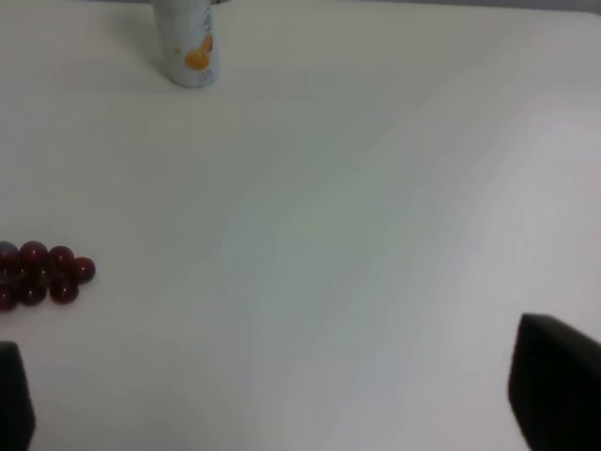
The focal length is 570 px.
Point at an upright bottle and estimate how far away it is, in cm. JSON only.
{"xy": [189, 48], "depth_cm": 50.4}
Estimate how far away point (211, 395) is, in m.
0.369
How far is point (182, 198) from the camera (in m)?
0.461
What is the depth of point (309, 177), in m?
0.475
